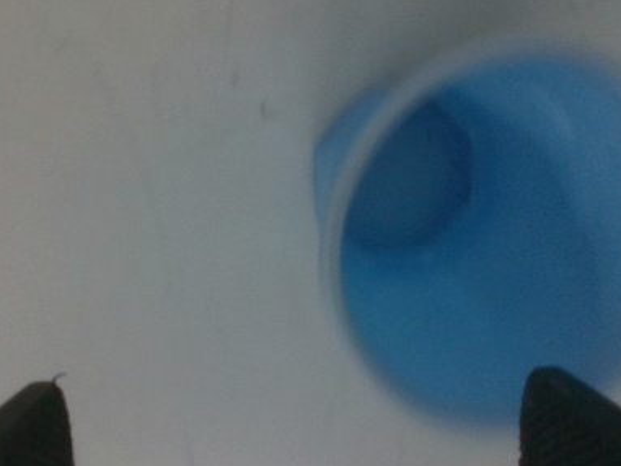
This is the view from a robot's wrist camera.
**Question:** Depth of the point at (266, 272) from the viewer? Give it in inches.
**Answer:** Roughly 8.2 inches from the viewpoint.

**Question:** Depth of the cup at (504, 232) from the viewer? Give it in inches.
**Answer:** Roughly 8.1 inches from the viewpoint.

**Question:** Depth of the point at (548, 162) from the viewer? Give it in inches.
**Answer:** Roughly 7.8 inches from the viewpoint.

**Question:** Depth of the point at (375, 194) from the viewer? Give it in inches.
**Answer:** Roughly 8.1 inches from the viewpoint.

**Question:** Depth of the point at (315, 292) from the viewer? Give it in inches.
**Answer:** Roughly 8.3 inches from the viewpoint.

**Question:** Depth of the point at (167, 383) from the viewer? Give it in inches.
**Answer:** Roughly 8.3 inches from the viewpoint.

